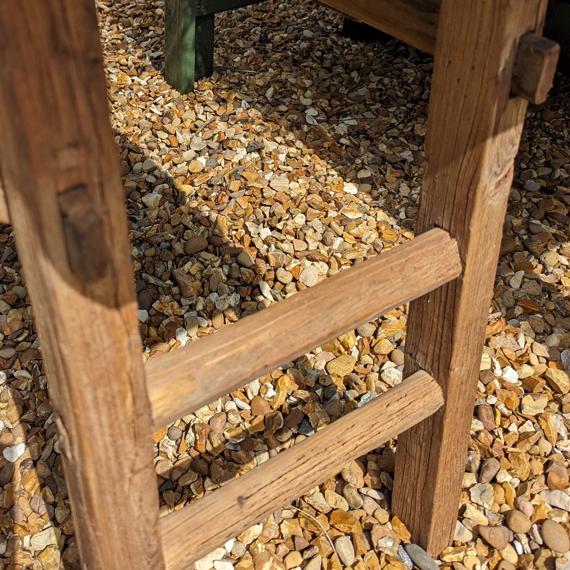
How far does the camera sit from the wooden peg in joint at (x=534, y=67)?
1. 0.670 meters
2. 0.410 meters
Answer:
1
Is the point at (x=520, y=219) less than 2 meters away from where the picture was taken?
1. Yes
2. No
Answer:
1
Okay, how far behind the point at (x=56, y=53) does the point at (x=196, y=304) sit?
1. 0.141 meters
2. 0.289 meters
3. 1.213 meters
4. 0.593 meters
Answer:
4
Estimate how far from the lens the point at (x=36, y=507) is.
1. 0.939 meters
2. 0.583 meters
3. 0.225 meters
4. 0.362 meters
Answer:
1
